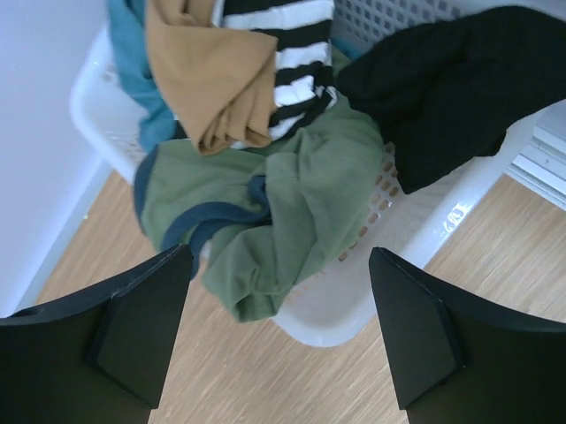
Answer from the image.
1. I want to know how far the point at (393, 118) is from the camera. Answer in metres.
around 0.233 m
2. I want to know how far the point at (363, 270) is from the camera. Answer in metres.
around 0.281 m
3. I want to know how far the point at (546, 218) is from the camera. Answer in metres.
around 0.285 m
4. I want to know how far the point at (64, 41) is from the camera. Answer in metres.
around 0.337 m
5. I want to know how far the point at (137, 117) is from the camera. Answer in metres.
around 0.355 m
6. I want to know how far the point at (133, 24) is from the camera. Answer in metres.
around 0.307 m
